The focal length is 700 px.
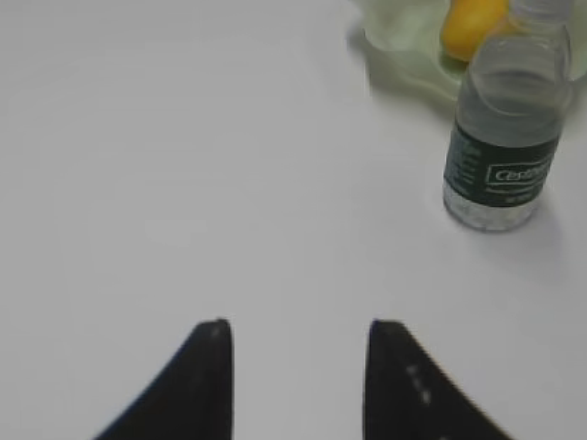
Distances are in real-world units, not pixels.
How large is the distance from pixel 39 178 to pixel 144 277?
0.412 feet

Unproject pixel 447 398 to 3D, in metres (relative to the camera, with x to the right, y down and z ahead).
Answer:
(0.020, 0.023, 0.093)

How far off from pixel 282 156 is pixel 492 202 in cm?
15.4

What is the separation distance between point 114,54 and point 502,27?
0.347 metres

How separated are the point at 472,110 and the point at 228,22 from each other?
0.986 feet

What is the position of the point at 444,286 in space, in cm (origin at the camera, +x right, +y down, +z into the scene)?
(9.1, 4.0, 42.8)

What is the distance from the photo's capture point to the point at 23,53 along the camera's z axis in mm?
596

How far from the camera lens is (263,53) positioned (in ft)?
1.935

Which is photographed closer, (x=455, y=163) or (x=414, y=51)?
(x=455, y=163)

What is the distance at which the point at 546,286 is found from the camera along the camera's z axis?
42.8 cm

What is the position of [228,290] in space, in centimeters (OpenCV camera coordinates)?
(-4.0, 4.3, 43.0)

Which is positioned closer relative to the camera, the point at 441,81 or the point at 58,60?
the point at 441,81

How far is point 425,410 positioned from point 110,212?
1.347ft

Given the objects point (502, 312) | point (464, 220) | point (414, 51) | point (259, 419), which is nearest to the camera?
point (259, 419)

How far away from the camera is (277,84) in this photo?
56.1 cm

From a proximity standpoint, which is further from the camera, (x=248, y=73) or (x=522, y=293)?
(x=248, y=73)

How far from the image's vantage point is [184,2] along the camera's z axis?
64.4cm

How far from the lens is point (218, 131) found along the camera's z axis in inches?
20.69

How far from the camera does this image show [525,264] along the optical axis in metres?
0.438

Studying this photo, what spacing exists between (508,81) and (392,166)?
0.135 m

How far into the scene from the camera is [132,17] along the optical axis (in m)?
0.628

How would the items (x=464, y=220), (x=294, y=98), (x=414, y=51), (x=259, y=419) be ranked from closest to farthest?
(x=259, y=419) → (x=464, y=220) → (x=414, y=51) → (x=294, y=98)

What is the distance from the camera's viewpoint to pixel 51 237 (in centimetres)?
46.1
